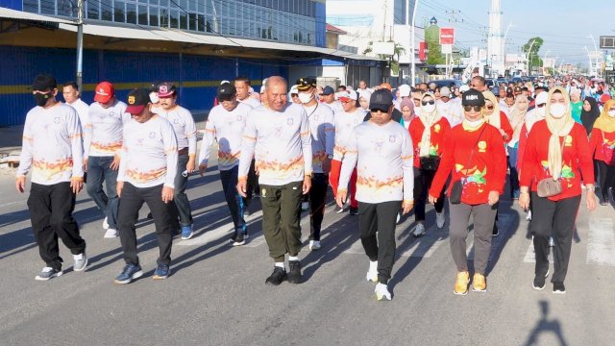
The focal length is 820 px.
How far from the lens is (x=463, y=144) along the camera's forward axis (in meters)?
7.05

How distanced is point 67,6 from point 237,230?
24.6 m

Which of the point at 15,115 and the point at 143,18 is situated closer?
the point at 15,115

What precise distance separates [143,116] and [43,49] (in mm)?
24077

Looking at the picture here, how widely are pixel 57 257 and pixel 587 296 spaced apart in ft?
16.0

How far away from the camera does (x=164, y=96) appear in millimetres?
9477

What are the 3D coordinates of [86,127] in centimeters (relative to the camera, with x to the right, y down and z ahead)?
(-263, -54, 975)

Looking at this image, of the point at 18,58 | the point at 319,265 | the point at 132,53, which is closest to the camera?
the point at 319,265

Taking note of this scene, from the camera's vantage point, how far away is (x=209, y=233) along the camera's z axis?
33.5 feet

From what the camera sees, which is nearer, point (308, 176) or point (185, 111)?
point (308, 176)

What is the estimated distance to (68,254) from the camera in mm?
8875

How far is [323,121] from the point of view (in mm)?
9812

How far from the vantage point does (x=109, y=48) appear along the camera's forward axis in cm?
3216

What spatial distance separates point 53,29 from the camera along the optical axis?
23.4 meters

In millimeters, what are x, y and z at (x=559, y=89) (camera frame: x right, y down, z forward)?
(2265, -746, 7352)

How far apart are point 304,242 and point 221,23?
36521 millimetres

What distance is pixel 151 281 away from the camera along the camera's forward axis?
767 centimetres

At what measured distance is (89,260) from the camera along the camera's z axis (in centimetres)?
855

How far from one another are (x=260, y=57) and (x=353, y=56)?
6570mm

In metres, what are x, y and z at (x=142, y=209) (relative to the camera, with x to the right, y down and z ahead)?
(-2.40, 0.52, 11.90)

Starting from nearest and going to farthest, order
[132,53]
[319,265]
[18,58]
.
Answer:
[319,265] < [18,58] < [132,53]

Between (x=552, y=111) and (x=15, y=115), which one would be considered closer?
(x=552, y=111)

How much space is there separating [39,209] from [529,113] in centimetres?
650
